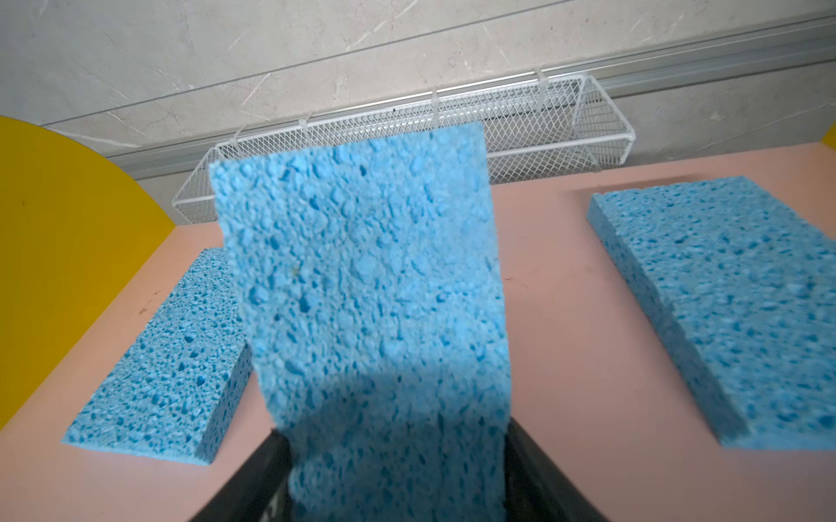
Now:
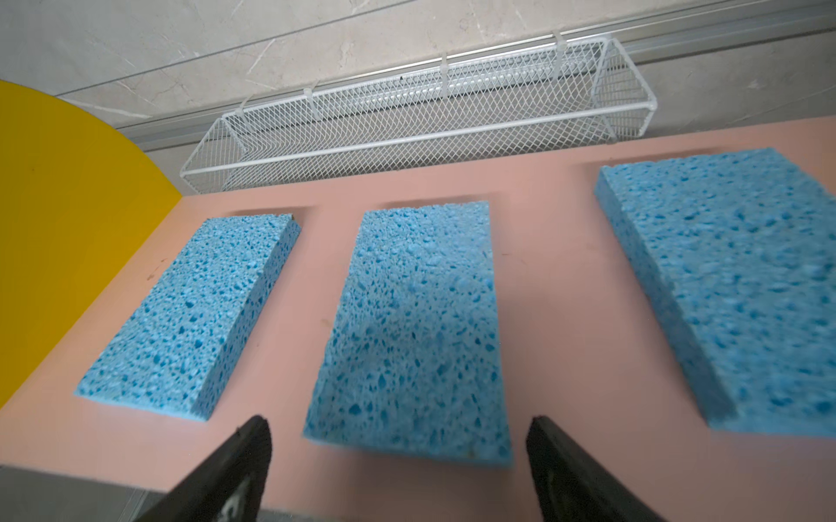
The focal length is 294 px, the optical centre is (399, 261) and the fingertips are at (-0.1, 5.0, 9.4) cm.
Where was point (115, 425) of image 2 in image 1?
[110, 474]
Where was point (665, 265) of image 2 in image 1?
[663, 287]
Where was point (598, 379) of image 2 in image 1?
[610, 401]
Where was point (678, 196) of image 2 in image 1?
[666, 221]
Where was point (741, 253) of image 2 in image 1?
[731, 274]
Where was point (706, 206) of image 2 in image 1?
[693, 230]
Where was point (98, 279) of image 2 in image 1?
[86, 315]
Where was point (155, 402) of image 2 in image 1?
[155, 447]
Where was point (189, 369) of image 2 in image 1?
[192, 408]
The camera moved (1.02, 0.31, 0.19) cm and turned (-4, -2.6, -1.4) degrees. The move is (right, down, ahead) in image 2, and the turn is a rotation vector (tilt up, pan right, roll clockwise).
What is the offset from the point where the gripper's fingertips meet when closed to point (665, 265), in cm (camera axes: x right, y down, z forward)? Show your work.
In image 1: (663, 287)
Lens distortion: small
Corrected for the turn = (663, 287) rotated by (4, 2.6, 1.4) degrees = (686, 274)
Parallax in x = 686 − 665 = 21 px
Pixels from centre = 686 − 399 = 287 px
Depth = (focal length × move right − pixels from centre × move ahead) / parallax = (294 × 1.02 − 287 × 0.19) / 21 = (299.88 − 54.53) / 21 = 245.35 / 21 = 11.7 cm
Right of the camera = (x − centre x) × depth / focal length = (665 − 399) × 11.7 / 294 = 10.6 cm
Down from the camera = (y − centre y) × depth / focal length = (265 − 261) × 11.7 / 294 = 0.2 cm
From the fingertips = (right, down, depth) − fingertips = (10.6, 0.2, 11.7) − (-0.1, 5.0, 9.4) = (10.7, -4.8, 2.3) cm
If I closed now, would that point be between the fingertips? no
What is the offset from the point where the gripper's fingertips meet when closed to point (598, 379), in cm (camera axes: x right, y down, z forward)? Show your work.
In image 1: (610, 401)
Lens distortion: small
Corrected for the turn = (610, 401) rotated by (4, 2.6, 1.4) degrees = (621, 386)
Parallax in x = 621 − 598 = 23 px
Pixels from centre = 621 − 399 = 222 px
Depth = (focal length × move right − pixels from centre × move ahead) / parallax = (294 × 1.02 − 222 × 0.19) / 23 = (299.88 − 42.18) / 23 = 257.7 / 23 = 11.2 cm
Right of the camera ≈ 7.6 cm
Down from the camera ≈ 4.2 cm
From the fingertips = (right, down, depth) − fingertips = (7.6, 4.2, 11.2) − (-0.1, 5.0, 9.4) = (7.7, -0.8, 1.8) cm
If I closed now, would that point be between the fingertips? no
